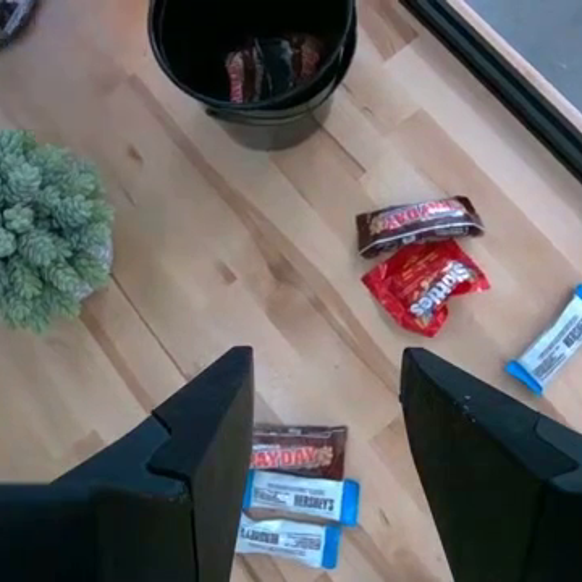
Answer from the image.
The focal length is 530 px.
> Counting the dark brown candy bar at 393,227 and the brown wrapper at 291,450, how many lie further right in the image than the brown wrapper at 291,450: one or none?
one
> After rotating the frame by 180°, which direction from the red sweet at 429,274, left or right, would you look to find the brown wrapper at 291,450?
right
